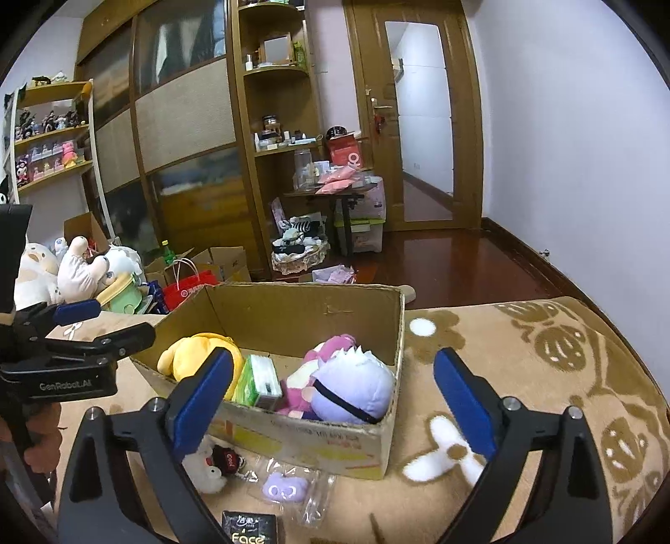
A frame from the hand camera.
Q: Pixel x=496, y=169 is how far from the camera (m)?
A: 1.486 m
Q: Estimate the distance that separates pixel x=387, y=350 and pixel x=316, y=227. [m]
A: 1.178 m
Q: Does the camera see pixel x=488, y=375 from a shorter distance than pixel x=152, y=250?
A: Yes
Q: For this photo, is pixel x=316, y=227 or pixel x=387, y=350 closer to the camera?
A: Pixel x=387, y=350
